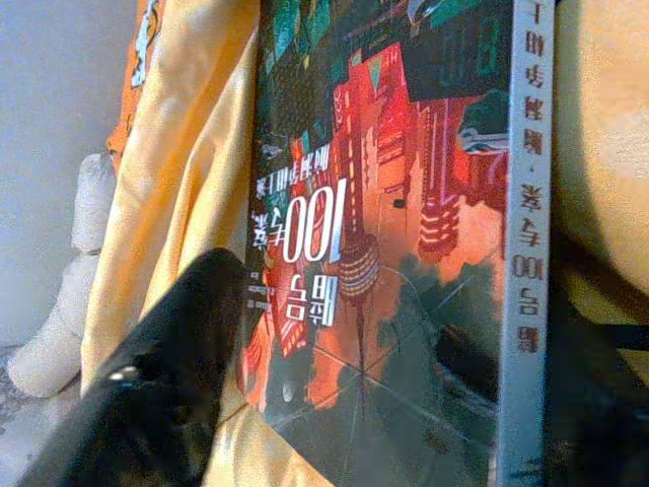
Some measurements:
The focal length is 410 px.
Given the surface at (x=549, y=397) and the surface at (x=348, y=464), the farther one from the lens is the surface at (x=348, y=464).
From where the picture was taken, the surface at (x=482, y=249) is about 0.070 metres away.
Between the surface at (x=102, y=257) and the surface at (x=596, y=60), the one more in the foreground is the surface at (x=596, y=60).
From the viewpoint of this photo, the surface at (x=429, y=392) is 0.080 metres away.
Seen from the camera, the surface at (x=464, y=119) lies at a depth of 0.076 metres.
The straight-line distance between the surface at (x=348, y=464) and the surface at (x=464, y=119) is 0.085 metres.
